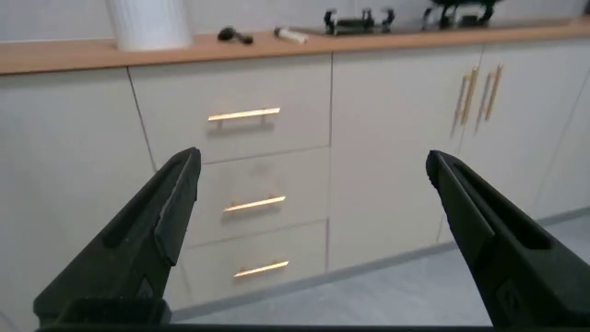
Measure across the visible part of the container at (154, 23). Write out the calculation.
Physical span ≈ 14.1 cm
Edge pixels: (113, 25), (187, 23)
Apparent span = √((187 - 113)² + (25 - 23)²) = 74 px
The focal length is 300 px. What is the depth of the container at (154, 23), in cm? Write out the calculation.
Distance = focal length × physical span / apparent span = 300 × 14.1 / 74 = 57.2 cm
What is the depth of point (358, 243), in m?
1.040
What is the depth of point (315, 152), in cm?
80.2
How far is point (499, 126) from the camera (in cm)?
98.8
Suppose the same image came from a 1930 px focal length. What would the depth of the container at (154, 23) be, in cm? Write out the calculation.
Distance = focal length × physical span / apparent span = 1930 × 14.1 / 74 = 367.7 cm
